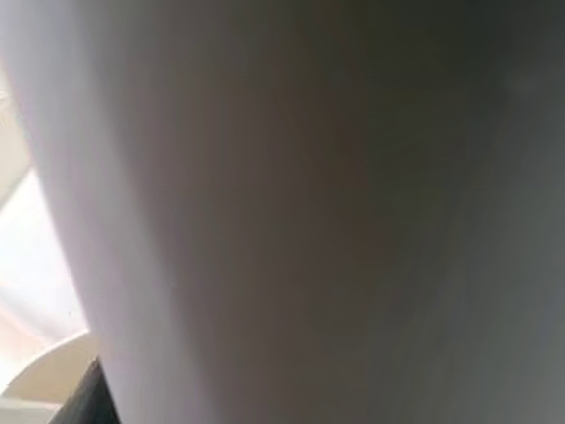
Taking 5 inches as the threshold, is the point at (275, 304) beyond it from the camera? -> no
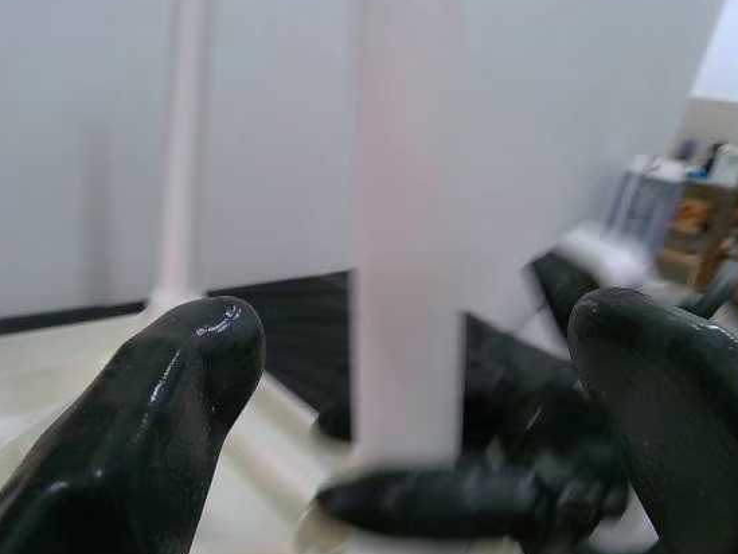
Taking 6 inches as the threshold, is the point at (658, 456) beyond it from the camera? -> no
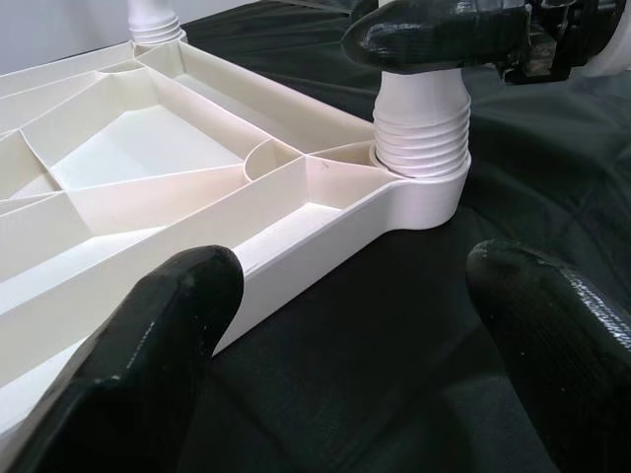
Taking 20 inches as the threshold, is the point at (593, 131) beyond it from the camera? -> no
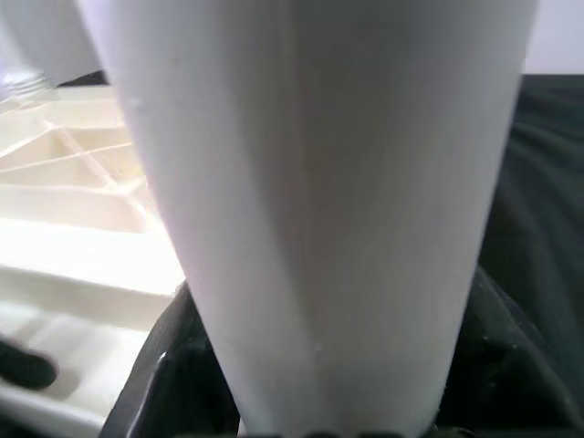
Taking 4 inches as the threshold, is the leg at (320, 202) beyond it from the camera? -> no
